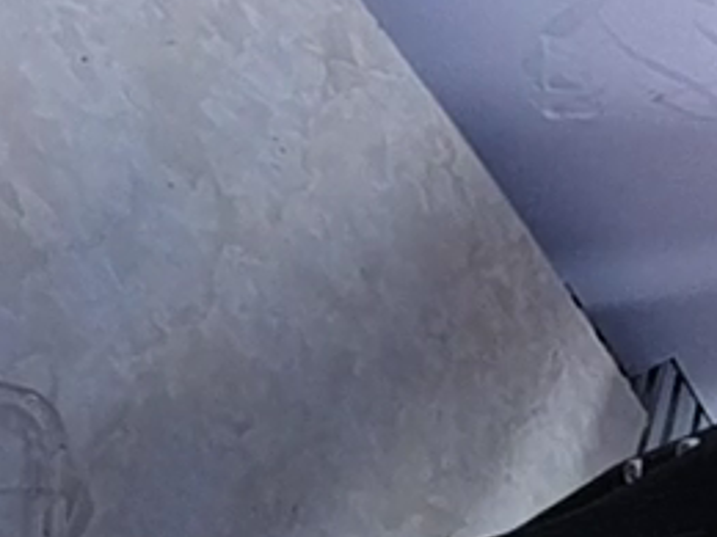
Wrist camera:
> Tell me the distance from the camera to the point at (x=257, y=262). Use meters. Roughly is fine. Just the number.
0.39
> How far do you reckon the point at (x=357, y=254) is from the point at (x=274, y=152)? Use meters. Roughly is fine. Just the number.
0.06
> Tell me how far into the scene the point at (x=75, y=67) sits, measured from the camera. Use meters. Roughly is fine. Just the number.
0.36
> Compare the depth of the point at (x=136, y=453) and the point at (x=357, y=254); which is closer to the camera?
point at (x=136, y=453)
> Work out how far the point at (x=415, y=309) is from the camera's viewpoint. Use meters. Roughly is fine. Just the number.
0.46
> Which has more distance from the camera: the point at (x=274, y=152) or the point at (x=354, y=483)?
point at (x=274, y=152)
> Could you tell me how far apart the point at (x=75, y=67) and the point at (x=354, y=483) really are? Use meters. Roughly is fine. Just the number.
0.19
